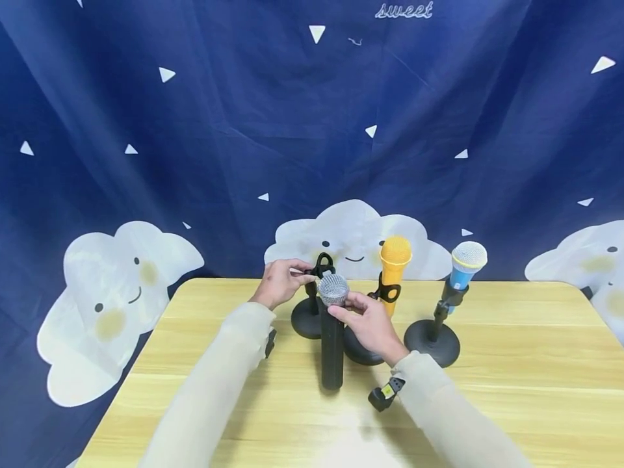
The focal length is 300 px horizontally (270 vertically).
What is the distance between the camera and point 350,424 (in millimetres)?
529

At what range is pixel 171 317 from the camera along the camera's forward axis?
737mm

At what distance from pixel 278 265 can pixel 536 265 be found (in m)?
0.61

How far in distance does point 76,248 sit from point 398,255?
54.9cm

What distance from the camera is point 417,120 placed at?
1.567 ft

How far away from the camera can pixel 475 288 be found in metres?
0.73

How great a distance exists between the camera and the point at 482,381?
0.55 metres

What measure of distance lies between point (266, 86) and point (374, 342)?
0.47m

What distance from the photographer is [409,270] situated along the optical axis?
2.488 ft

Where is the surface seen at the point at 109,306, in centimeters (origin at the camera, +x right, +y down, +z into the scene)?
(-39.1, 15.6, 62.0)

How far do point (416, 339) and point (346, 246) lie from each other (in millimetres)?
267

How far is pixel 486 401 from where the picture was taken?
515mm

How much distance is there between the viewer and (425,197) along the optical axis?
598mm

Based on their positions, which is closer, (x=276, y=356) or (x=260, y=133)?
(x=260, y=133)

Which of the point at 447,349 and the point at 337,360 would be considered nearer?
the point at 337,360

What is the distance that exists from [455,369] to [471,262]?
10.90 inches

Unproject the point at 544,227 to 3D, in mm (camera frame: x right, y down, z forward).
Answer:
(488, -16, 606)

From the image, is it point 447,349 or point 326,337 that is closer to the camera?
point 326,337

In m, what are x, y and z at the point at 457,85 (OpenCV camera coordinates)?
(0.212, -0.239, 0.428)

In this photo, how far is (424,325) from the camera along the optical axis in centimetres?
63.2

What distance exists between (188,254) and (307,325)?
1.340 feet
